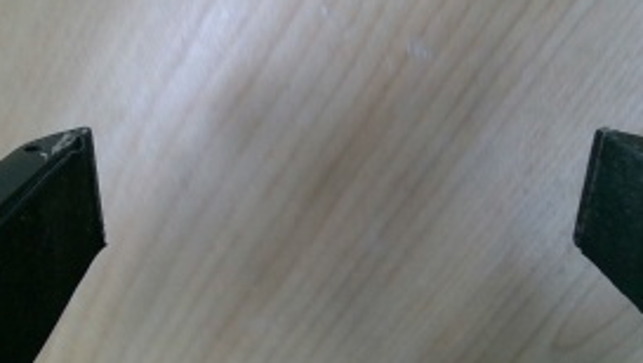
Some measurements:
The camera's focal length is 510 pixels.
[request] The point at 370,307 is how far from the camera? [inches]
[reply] 5.9 in
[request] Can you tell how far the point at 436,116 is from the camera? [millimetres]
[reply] 129 mm
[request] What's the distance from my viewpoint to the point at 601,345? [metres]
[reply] 0.149 m
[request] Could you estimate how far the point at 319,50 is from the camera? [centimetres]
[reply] 12.6 cm
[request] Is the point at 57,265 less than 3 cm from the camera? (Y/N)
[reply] N
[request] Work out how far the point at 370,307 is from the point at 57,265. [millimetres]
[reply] 93 mm
